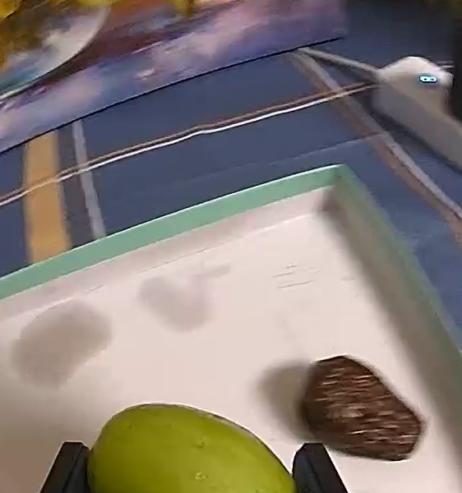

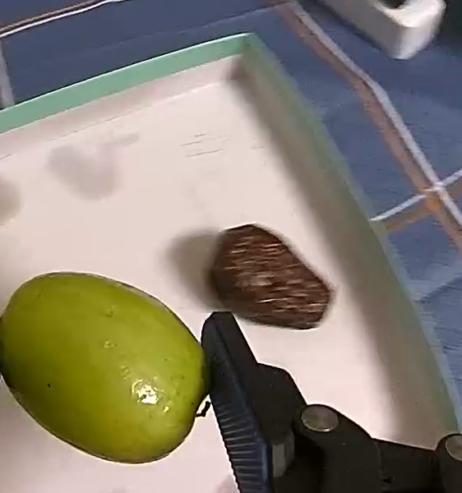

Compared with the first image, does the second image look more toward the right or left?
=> Right.
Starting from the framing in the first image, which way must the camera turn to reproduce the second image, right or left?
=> Right.
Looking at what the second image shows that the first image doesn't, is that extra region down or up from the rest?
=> Down.
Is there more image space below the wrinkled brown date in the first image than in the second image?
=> No.
